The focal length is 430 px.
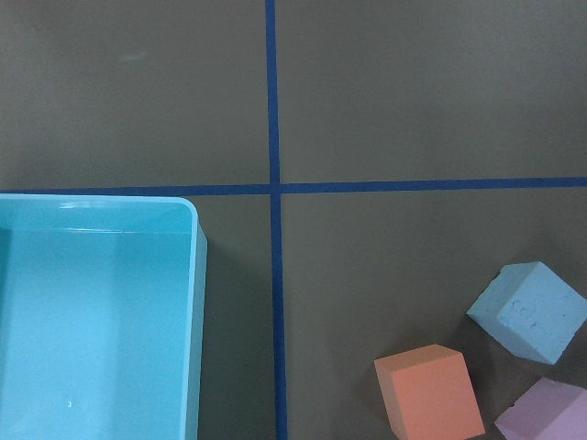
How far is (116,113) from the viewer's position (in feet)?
1.377

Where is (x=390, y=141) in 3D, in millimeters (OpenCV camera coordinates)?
(97, -80, 427)

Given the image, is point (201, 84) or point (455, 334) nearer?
point (455, 334)

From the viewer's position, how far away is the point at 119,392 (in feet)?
1.212

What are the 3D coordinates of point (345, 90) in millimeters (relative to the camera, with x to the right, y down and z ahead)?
(53, -134, 434)

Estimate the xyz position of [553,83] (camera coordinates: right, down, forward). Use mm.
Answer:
(273, -145, 446)

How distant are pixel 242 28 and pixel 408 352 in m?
0.359

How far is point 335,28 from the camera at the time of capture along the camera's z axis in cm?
44.6

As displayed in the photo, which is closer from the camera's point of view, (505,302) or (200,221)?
(505,302)

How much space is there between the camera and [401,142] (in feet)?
1.402

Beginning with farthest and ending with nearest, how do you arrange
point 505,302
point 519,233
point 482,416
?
point 519,233 → point 482,416 → point 505,302

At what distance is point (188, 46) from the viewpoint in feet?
1.429

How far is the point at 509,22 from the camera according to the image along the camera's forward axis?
456 mm

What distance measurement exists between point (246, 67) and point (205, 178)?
123mm

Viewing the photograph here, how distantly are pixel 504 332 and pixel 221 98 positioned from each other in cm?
33.8

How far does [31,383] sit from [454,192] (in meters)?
0.425

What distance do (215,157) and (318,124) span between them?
0.108 meters

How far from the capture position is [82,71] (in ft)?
1.397

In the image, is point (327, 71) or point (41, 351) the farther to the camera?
point (327, 71)

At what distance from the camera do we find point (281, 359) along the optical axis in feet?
1.266

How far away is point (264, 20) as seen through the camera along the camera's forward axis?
1.457 ft

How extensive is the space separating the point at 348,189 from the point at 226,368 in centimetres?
20.2

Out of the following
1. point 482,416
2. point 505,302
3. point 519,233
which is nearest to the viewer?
point 505,302
